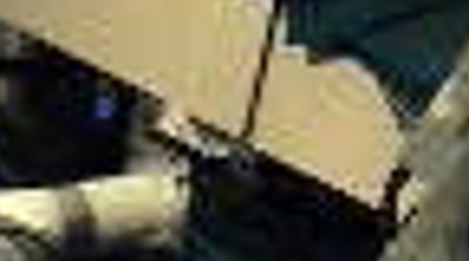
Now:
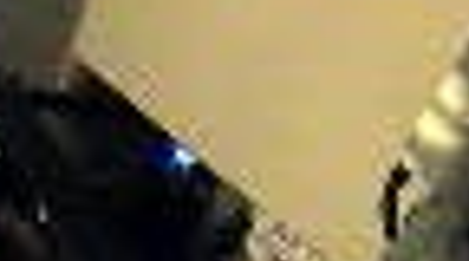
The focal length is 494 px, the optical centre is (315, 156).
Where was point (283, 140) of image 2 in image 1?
[120, 22]
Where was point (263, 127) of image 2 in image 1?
[108, 18]
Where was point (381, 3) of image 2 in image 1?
out of view
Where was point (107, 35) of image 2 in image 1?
out of view
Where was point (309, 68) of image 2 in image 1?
out of view
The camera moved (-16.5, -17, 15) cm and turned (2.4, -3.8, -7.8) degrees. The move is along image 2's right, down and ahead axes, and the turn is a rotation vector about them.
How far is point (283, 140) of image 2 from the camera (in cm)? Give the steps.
In image 1: (120, 22)
Lens distortion: too large to triangulate
Estimated depth ≈ 50.9 cm
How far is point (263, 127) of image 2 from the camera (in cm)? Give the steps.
In image 1: (108, 18)
Lens distortion: too large to triangulate
Estimated depth ≈ 52.7 cm
